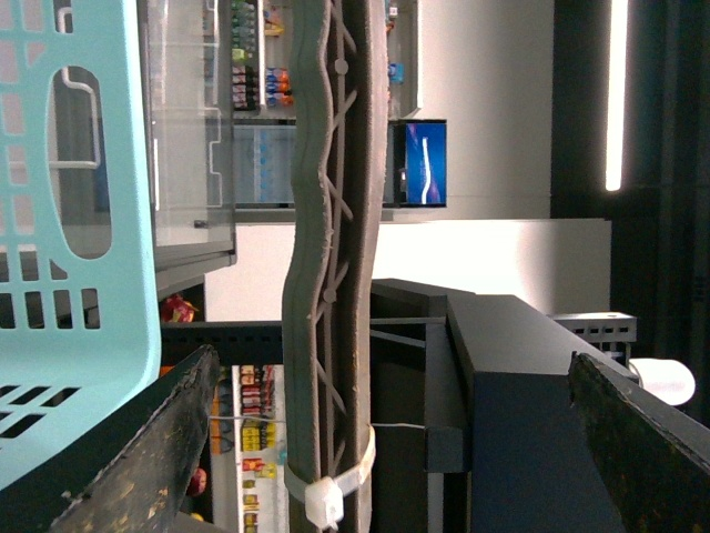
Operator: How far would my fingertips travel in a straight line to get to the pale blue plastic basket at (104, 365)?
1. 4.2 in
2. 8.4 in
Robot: 2. 8.4 in
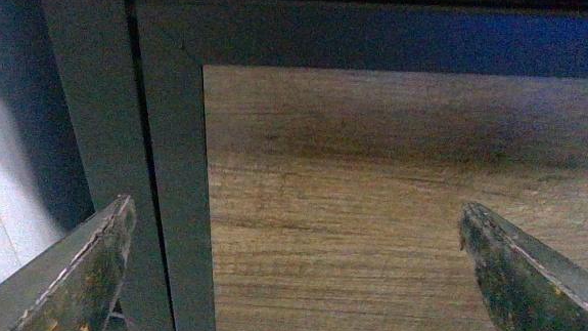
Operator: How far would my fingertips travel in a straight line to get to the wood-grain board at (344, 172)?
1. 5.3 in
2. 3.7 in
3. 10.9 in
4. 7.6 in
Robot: 1. 5.3 in
